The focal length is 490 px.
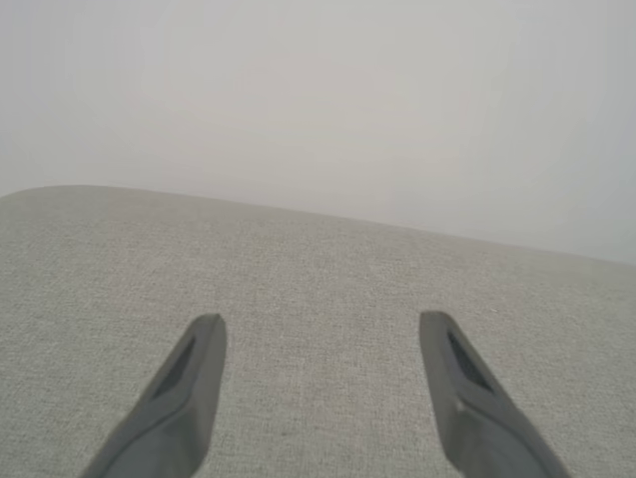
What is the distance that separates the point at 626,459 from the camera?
0.26 m

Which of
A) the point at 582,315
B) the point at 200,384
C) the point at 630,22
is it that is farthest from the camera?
the point at 630,22

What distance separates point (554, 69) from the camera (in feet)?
1.99

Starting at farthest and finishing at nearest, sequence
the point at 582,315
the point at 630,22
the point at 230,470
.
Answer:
the point at 630,22, the point at 582,315, the point at 230,470

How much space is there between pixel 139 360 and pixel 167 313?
0.149ft

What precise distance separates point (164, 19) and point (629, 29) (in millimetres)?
574

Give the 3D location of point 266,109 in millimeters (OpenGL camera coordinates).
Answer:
(-69, 174, -653)

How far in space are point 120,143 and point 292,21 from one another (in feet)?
0.96

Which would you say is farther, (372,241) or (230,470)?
(372,241)

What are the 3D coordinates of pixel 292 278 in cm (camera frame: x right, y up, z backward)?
(-1.9, -3.0, -37.3)

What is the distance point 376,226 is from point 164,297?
228 millimetres

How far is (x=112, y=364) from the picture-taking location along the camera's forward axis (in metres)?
0.28

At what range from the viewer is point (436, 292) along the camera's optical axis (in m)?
0.38

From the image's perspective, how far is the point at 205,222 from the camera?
45.6 cm

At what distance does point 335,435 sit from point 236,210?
28.8 centimetres

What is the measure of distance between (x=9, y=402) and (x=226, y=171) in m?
0.48

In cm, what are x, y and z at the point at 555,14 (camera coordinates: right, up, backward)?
(28.6, 27.1, -57.3)

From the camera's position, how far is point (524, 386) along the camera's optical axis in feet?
0.96

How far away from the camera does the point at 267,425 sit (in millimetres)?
252

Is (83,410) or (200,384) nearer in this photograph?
(200,384)

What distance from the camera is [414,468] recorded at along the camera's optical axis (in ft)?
0.78

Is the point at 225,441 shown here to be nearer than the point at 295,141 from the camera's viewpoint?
Yes

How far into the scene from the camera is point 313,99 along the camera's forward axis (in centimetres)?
64.3
